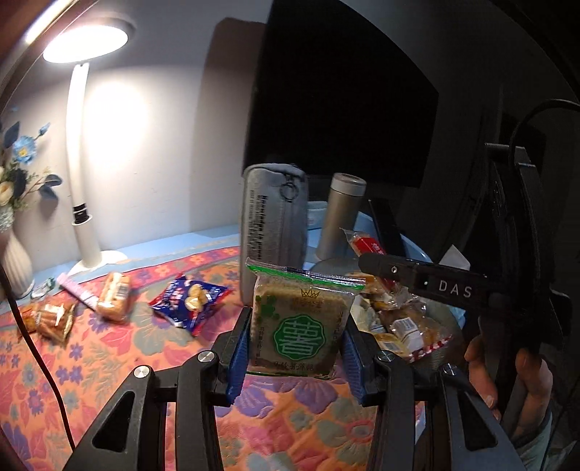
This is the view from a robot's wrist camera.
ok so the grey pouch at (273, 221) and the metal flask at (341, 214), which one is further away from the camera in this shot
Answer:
The metal flask.
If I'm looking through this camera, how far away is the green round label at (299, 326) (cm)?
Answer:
Approx. 9.4 cm.
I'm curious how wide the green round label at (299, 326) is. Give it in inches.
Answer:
Approx. 0.9 in.
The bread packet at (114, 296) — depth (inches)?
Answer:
Approx. 10.0 in.
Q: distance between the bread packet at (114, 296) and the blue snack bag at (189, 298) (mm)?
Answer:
Approx. 128 mm.
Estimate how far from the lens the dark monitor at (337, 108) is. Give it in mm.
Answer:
Approx. 465 mm.
